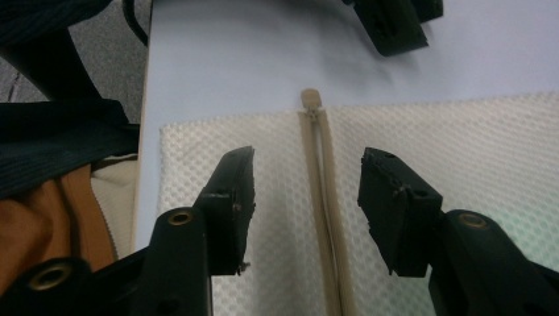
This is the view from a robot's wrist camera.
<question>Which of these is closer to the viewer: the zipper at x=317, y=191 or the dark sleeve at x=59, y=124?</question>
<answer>the zipper</answer>
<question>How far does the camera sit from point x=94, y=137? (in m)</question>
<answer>around 0.30 m</answer>
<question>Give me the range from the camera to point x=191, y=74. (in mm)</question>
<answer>around 173 mm</answer>
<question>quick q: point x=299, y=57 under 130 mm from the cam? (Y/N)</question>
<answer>N</answer>
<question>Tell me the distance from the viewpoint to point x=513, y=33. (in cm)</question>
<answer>around 19 cm</answer>
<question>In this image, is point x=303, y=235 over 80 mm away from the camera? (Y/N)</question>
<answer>Y</answer>
